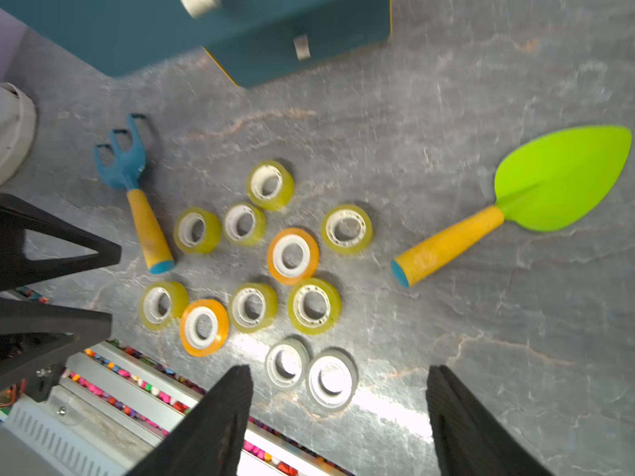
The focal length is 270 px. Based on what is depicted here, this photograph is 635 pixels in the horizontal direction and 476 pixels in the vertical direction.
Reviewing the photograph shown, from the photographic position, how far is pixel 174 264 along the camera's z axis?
1.047ft

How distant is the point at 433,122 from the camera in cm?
25.9

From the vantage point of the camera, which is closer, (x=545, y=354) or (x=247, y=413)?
(x=247, y=413)

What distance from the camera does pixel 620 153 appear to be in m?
0.196

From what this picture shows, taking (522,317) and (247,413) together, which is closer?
(247,413)

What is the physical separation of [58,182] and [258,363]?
1.256ft

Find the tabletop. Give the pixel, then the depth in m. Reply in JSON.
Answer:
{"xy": [509, 370], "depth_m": 0.209}

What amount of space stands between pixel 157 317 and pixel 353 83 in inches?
12.59

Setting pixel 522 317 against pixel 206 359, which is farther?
pixel 206 359

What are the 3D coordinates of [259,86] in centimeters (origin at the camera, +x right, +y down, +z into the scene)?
(-6.9, -17.3, 32.7)

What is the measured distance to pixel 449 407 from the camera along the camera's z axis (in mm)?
77

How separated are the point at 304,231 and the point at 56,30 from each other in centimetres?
20.5

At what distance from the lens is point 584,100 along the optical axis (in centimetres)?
22.2

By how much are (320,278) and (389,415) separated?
5.00 inches

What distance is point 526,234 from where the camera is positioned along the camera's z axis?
0.721ft

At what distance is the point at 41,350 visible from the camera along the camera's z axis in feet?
0.505

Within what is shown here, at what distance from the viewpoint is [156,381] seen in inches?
12.00

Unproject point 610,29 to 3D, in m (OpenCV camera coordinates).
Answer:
(0.273, -0.181, 0.224)
